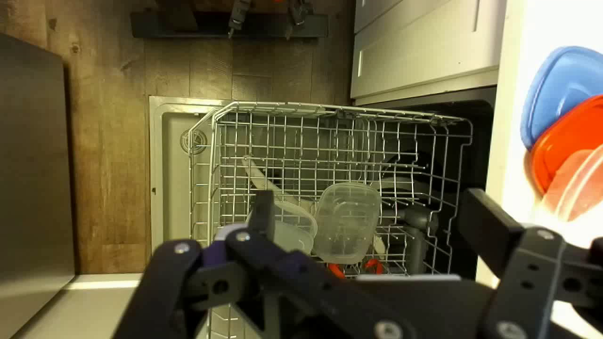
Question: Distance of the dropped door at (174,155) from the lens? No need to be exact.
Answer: 1115mm

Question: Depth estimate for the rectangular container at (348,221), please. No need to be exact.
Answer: 761mm

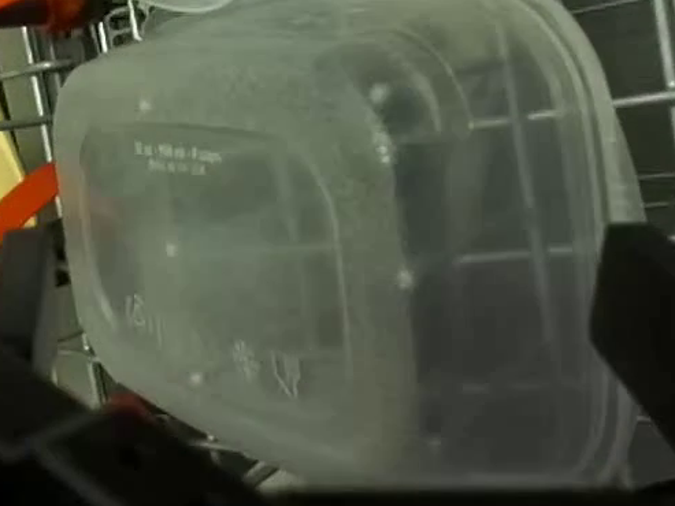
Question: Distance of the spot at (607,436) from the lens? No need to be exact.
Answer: 271mm

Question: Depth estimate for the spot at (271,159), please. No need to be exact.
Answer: 255mm

